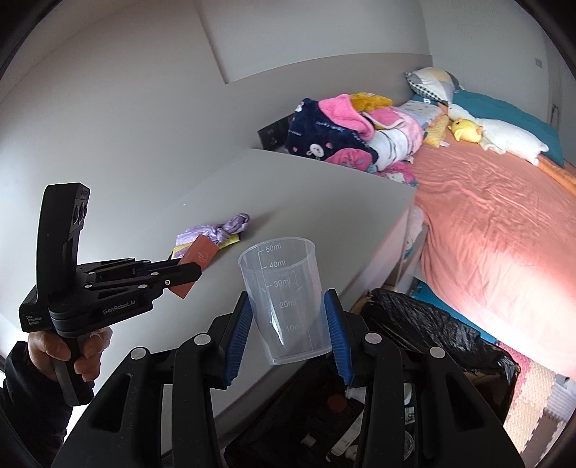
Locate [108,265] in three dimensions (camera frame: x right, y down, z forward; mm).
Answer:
(-188, 24, 173)

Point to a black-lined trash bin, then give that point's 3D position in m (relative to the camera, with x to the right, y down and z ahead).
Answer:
(432,334), at (0.228, 0.147, 0.274)

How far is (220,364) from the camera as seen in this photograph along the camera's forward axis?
0.07 metres

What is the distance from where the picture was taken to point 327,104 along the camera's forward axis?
55.2 cm

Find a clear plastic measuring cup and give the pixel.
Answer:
(281,273)

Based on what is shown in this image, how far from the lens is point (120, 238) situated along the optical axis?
465 millimetres

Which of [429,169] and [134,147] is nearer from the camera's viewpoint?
[134,147]

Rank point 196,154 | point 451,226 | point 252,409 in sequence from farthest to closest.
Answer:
point 451,226
point 196,154
point 252,409

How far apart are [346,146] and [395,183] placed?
24.5cm

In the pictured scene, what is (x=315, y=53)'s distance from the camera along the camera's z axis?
61.2 centimetres

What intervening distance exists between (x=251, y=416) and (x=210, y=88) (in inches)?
28.10

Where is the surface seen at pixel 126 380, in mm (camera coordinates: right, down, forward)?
(-57, 48, 50)

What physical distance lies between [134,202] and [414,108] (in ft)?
5.17

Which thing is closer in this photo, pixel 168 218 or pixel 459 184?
pixel 168 218

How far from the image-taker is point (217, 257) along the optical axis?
344mm

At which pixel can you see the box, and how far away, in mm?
(200, 253), 208 mm

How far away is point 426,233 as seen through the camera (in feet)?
2.19

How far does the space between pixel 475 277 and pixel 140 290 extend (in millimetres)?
912

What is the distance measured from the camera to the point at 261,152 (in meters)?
0.59

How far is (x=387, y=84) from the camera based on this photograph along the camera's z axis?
1.01m
